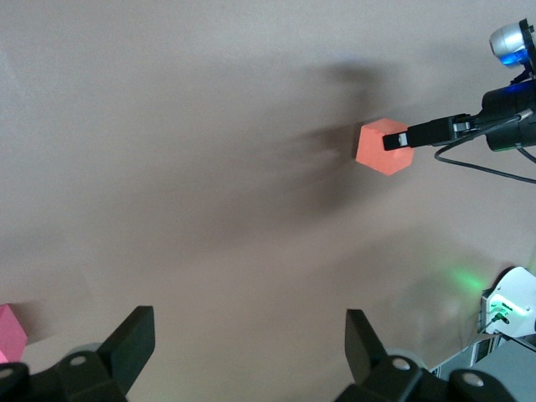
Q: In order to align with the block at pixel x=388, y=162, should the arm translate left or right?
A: right
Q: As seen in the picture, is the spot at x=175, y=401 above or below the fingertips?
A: below
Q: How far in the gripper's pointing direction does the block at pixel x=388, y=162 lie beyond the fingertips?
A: 324 millimeters
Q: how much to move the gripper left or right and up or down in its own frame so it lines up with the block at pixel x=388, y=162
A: right: 183 millimeters; up: 96 millimeters
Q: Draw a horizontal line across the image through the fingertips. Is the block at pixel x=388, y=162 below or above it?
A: above
